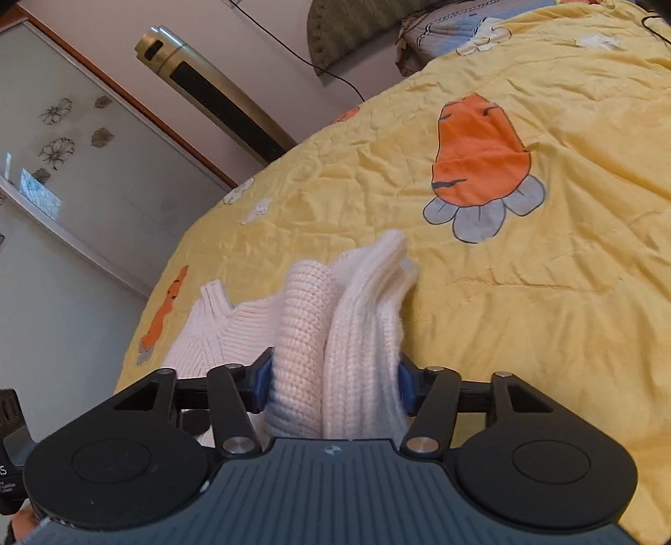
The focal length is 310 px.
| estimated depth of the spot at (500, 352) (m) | 0.140 |
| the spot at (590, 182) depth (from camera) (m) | 0.135 |
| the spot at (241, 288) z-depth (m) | 0.369 |
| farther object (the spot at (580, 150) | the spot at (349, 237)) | spot at (349, 237) |
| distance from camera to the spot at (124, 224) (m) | 0.964 |
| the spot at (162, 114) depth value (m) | 1.192 |
